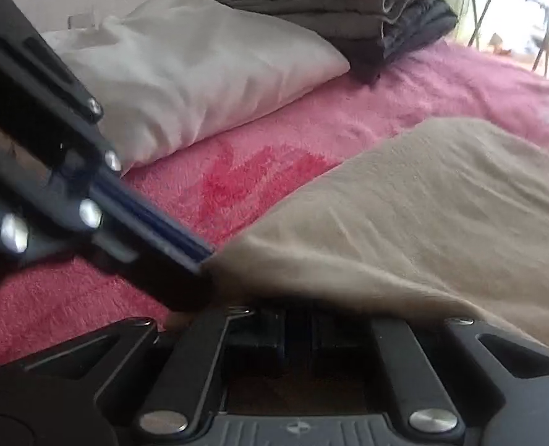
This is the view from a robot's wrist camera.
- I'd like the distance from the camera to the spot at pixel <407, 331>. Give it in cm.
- Approximately 8.8 cm
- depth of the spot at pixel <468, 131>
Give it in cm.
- Approximately 23.8 cm
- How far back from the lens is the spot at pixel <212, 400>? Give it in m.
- Approximately 0.067 m
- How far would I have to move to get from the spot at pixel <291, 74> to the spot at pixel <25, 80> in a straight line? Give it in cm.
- Approximately 26.3 cm
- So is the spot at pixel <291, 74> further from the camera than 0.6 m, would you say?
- Nope
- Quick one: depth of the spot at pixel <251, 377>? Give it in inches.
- Approximately 3.6 in
